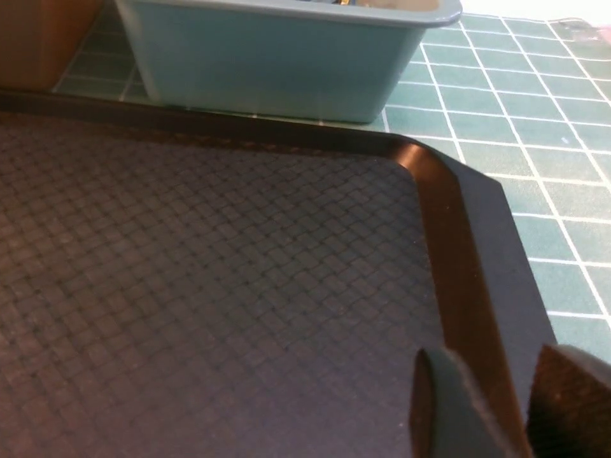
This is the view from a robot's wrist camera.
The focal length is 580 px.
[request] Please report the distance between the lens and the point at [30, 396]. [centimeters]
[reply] 23.1 centimeters
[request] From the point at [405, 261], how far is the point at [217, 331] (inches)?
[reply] 4.4 inches
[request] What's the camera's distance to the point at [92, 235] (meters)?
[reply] 0.305 meters
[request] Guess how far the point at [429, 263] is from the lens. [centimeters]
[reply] 32.2 centimeters
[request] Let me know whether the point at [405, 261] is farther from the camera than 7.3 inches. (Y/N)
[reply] Y
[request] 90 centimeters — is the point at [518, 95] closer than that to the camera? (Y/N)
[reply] Y
